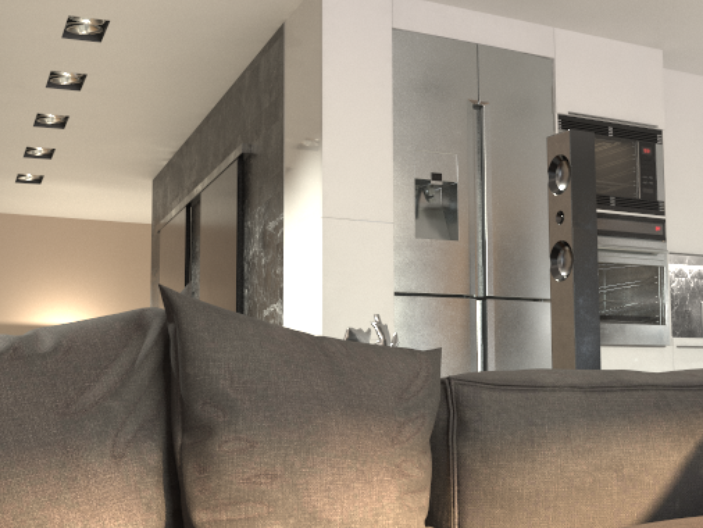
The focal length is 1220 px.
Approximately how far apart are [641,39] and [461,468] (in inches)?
175

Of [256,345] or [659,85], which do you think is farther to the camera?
[659,85]

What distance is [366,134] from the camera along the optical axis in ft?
17.6

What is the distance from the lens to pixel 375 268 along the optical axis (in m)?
5.31

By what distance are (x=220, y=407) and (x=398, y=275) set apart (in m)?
3.70

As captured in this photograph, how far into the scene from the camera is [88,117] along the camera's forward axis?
7.89 metres

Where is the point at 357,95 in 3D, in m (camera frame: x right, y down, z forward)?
(0.03, -0.73, 5.37)

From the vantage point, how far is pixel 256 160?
6419 mm

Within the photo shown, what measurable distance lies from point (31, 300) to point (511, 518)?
982 centimetres

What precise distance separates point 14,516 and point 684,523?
36.6 inches

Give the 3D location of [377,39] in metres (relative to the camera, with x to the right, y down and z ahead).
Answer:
(0.12, -0.98, 5.45)

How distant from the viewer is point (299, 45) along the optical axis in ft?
18.6

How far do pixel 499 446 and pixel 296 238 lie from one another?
3.63 m

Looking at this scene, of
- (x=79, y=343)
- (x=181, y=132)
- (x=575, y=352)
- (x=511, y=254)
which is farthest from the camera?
(x=181, y=132)

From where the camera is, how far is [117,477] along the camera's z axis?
1672 mm

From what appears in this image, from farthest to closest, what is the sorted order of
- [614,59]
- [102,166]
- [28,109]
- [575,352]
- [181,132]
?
1. [102,166]
2. [181,132]
3. [28,109]
4. [614,59]
5. [575,352]

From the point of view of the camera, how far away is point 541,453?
2029mm

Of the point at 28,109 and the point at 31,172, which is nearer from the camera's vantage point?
the point at 28,109

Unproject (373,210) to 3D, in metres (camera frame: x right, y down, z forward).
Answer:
(0.10, -0.23, 5.34)

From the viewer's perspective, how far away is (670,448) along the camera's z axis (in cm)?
207

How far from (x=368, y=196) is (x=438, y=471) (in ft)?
10.9

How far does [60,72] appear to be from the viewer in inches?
275

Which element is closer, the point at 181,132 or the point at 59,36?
the point at 59,36
